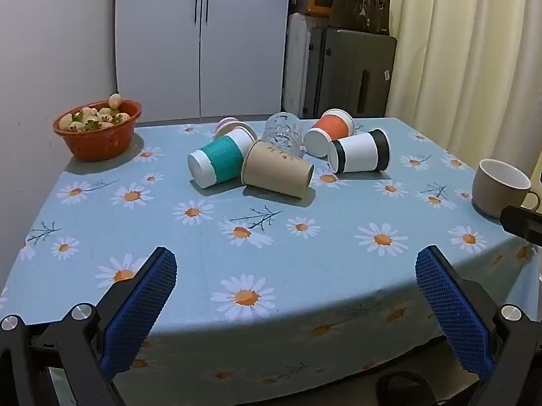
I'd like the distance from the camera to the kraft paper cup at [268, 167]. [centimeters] approximately 41 cm
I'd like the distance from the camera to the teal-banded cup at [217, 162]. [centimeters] approximately 41 cm
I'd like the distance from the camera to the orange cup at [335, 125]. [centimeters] approximately 55 cm
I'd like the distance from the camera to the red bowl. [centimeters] approximately 43 cm
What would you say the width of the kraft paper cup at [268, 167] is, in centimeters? approximately 6 cm
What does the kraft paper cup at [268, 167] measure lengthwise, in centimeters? approximately 9 cm
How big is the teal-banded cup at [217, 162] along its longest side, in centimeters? approximately 11 cm
